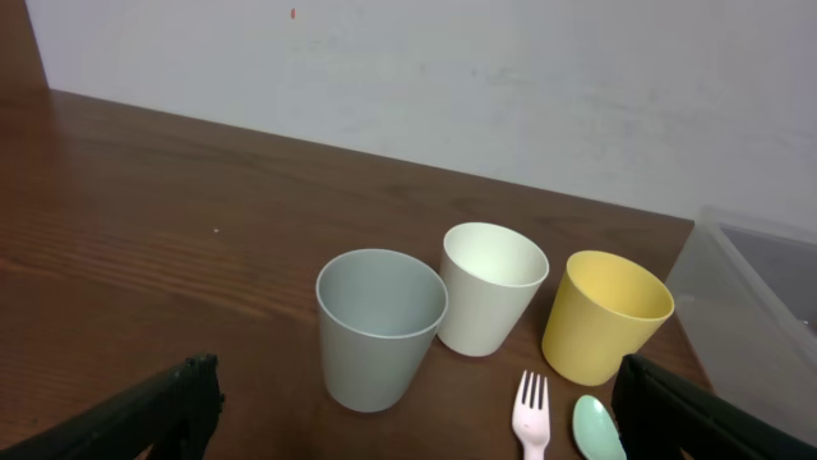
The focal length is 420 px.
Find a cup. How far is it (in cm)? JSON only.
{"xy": [589, 326], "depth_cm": 28.4}
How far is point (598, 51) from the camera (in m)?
0.512
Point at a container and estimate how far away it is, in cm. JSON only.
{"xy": [742, 281], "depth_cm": 31.7}
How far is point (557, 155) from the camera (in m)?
0.586
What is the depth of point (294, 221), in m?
0.432
